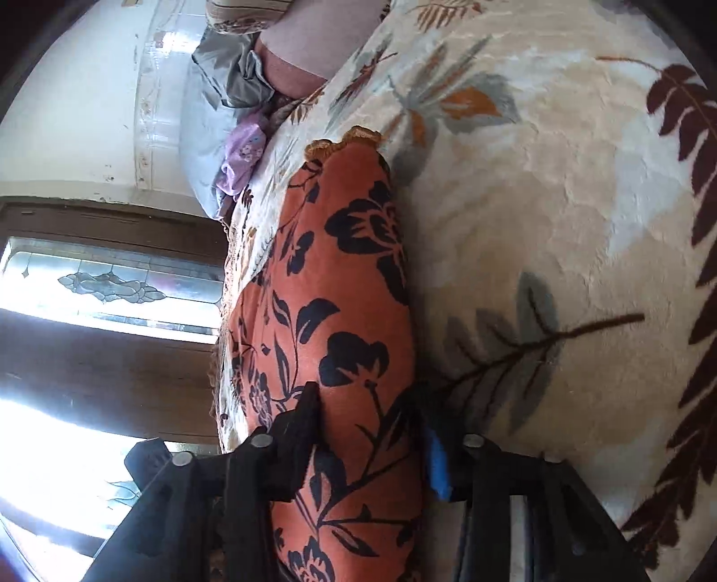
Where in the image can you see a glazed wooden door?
[103,286]

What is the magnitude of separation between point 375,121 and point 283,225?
0.137 meters

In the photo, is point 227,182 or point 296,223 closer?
point 296,223

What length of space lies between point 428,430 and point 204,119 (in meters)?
0.864

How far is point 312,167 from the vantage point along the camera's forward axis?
15.5cm

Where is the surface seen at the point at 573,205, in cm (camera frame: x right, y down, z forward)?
(8.2, -4.2, 7.8)

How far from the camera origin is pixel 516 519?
0.071 m

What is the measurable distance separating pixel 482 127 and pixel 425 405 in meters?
0.145

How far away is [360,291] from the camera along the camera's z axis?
0.114 metres

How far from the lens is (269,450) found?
7.6 centimetres

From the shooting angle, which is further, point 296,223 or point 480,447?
point 296,223

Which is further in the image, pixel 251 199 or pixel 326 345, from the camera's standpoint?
pixel 251 199

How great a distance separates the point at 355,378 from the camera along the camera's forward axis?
103 mm

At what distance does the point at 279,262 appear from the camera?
0.159 metres

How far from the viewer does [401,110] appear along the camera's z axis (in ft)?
0.582

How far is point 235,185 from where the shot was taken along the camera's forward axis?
55.5cm

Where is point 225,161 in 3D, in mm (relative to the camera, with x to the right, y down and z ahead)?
(-338, -378, 539)

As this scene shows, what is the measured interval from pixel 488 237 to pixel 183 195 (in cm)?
142.0
